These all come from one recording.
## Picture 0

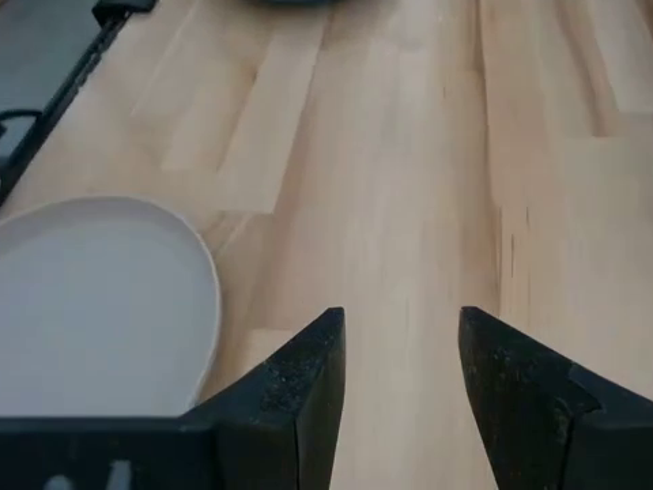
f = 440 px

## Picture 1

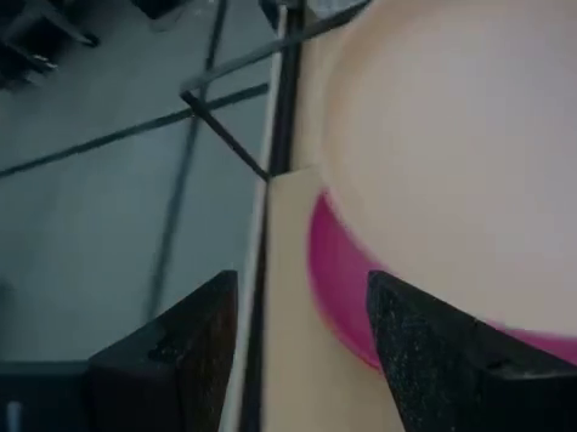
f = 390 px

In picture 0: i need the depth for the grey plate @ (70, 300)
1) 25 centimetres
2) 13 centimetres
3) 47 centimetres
1
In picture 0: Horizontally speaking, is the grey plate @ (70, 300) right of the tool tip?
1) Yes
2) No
2
